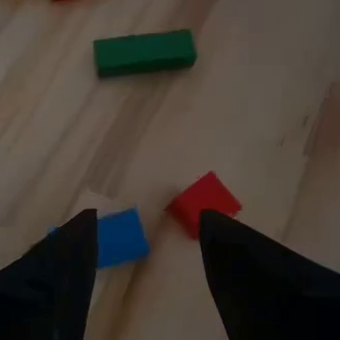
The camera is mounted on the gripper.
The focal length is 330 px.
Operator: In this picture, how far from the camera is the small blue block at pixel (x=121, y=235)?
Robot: The depth is 202 mm.
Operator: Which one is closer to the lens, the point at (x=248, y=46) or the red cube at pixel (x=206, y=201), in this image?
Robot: Going with the red cube at pixel (x=206, y=201).
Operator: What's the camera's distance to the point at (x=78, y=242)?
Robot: 77 mm, roughly.
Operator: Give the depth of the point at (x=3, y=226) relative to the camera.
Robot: I'd estimate 201 mm.
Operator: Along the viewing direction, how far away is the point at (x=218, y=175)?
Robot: That's 239 mm.
